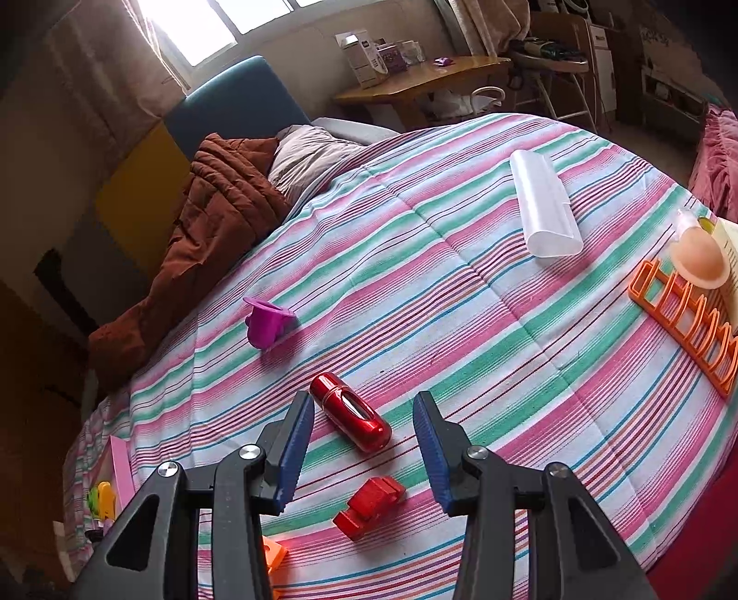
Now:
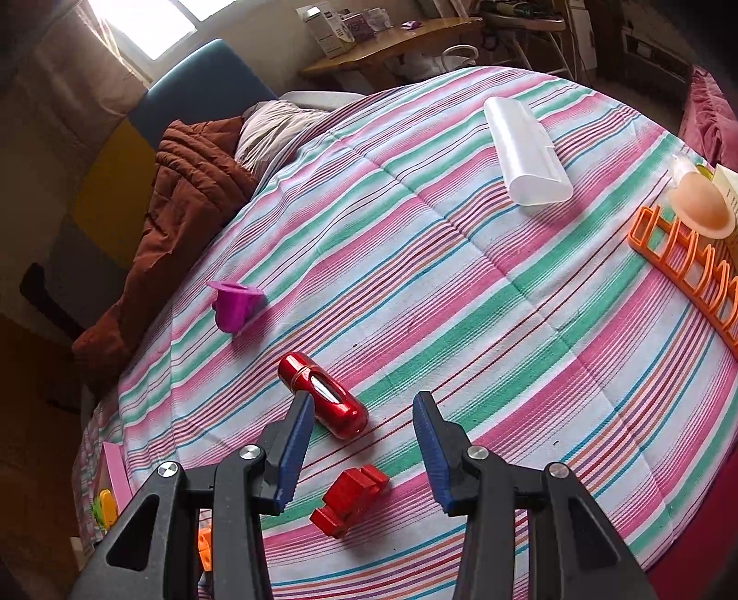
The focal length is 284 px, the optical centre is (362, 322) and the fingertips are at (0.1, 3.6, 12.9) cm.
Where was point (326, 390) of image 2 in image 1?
[354, 408]
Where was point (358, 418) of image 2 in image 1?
[382, 435]
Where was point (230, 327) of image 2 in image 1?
[262, 343]
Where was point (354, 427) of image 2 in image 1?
[378, 442]
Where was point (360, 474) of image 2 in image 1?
[381, 482]
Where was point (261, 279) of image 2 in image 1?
[294, 301]
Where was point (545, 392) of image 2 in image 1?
[546, 421]
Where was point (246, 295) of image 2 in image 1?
[280, 315]
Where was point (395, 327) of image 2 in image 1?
[419, 359]
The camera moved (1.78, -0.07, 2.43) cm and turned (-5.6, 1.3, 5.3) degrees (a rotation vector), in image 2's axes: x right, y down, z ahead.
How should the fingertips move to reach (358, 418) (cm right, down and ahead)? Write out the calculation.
Match in image 1: (382, 435)
Lens distortion: too large to triangulate
Depth ≈ 15.2 cm
Right of the camera ≈ -0.3 cm
Down from the camera ≈ 5.4 cm
From the fingertips = (right, down, depth) − fingertips = (-0.3, 5.4, 15.2) − (0.1, 3.6, 12.9) = (-0.4, 1.8, 2.3) cm
Between the fingers? no
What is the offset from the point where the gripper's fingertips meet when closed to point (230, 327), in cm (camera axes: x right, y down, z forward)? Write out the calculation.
Match in image 1: (262, 343)
Lens distortion: too large to triangulate
Depth ≈ 24.3 cm
Right of the camera ≈ -12.3 cm
Down from the camera ≈ 0.5 cm
From the fingertips = (right, down, depth) − fingertips = (-12.3, 0.5, 24.3) − (0.1, 3.6, 12.9) = (-12.4, -3.1, 11.4) cm
Between the fingers? no
